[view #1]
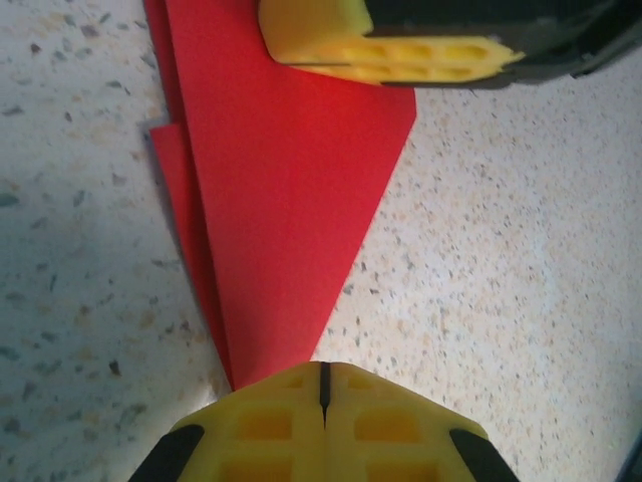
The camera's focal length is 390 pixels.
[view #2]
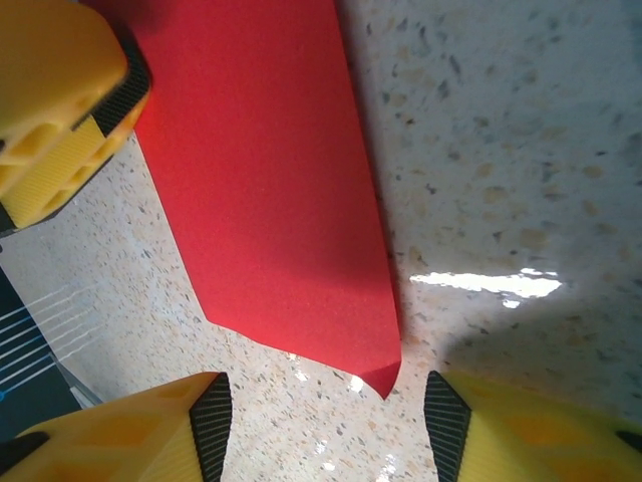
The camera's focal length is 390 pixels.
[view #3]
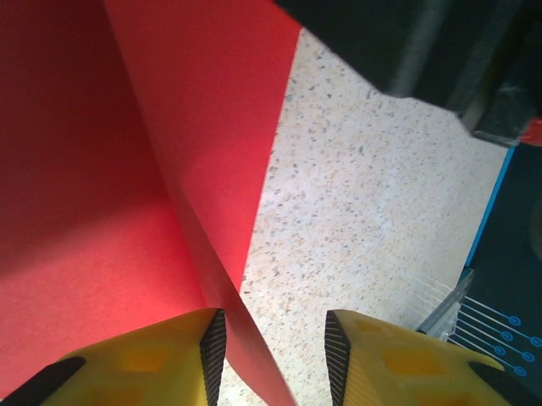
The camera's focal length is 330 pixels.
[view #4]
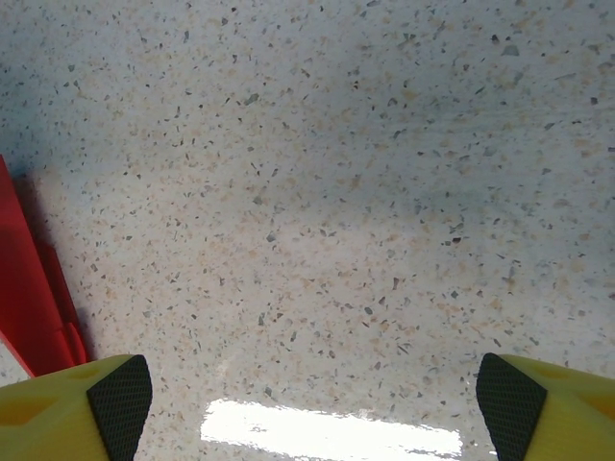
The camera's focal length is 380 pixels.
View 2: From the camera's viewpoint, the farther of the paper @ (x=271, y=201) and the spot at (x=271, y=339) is the spot at (x=271, y=339).
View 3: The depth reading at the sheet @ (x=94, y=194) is 10.0cm.
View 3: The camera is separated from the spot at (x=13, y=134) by 8.2cm.
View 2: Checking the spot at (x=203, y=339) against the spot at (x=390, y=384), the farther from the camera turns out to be the spot at (x=203, y=339).
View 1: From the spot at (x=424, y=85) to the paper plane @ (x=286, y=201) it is 5.8cm.
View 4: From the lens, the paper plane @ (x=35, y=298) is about 18.9cm away.
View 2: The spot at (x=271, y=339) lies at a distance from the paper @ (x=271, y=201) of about 5.7cm.
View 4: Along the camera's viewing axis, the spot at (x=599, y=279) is 12.5cm out.
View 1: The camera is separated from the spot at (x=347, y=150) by 12.9cm.
